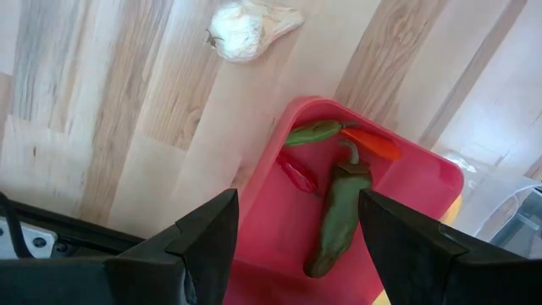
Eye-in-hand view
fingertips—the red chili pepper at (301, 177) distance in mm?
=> roughly 123 mm
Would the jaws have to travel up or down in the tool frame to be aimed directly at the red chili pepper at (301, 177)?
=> down
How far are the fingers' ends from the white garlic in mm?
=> roughly 114 mm
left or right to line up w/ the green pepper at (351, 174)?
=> right
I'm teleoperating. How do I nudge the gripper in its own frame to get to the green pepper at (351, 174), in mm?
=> right 49 mm; down 31 mm; forward 96 mm
